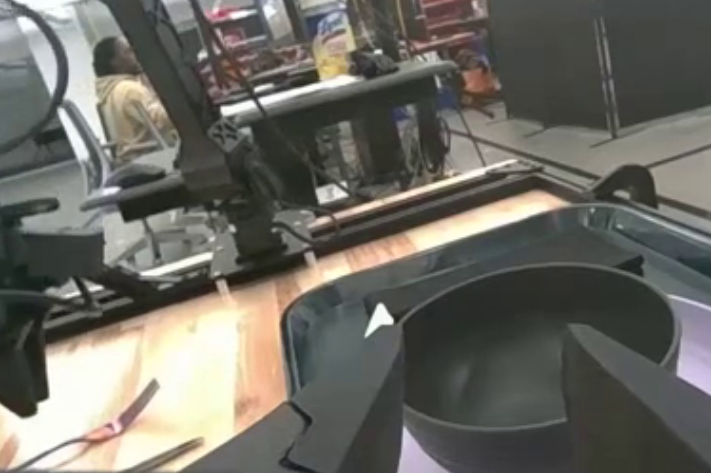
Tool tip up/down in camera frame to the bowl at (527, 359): Down
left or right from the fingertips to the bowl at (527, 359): Right
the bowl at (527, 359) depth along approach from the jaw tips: 225mm
